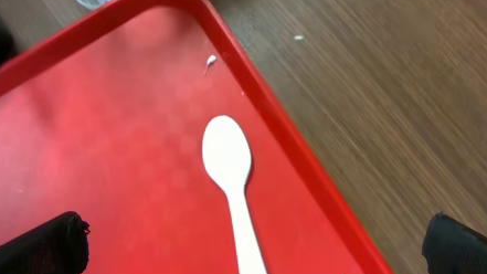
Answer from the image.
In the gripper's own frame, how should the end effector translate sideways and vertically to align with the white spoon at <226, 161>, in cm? Left: 2.1 cm, down: 7.8 cm.
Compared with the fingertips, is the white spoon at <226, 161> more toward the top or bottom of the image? Top.
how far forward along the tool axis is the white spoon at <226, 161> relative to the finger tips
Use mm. 146 mm.
